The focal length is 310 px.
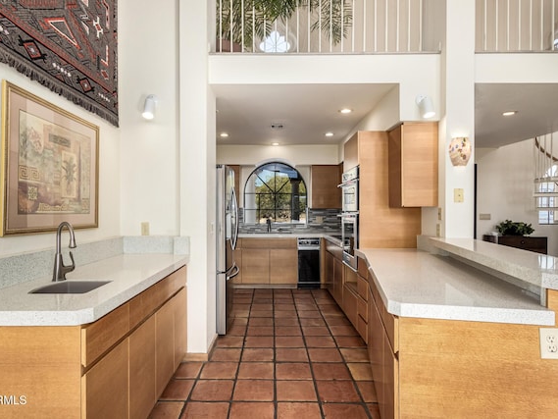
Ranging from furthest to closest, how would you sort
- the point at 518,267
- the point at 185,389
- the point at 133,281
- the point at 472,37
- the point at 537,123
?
the point at 537,123 > the point at 472,37 > the point at 185,389 > the point at 133,281 > the point at 518,267

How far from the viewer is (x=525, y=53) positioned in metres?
2.65

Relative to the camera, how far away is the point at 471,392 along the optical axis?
1.30 meters

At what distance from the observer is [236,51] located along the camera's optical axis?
9.88 feet

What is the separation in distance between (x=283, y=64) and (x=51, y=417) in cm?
271

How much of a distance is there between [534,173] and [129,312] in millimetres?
6567

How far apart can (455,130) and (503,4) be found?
2.87 meters

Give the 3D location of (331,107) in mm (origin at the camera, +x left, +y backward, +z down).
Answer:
(-563, -3310, -1091)

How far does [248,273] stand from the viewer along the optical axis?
4.93 m

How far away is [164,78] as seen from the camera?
2.65 meters

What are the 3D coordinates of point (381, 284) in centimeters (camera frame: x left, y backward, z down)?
(-54, -165, 40)

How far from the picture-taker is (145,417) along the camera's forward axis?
5.62 ft

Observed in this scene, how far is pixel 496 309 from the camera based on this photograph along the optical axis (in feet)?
4.19

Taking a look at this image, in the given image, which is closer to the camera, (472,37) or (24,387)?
(24,387)

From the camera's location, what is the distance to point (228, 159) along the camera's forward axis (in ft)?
17.3

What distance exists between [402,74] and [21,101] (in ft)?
9.01

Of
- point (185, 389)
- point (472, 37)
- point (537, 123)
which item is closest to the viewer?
point (185, 389)

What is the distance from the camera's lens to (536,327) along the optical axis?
1.26 m

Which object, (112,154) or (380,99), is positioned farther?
(380,99)

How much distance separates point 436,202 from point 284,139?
2727mm

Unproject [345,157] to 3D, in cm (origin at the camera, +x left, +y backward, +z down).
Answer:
(-80, -372, -62)

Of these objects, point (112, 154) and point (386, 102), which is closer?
point (112, 154)

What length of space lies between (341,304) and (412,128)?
7.11 feet
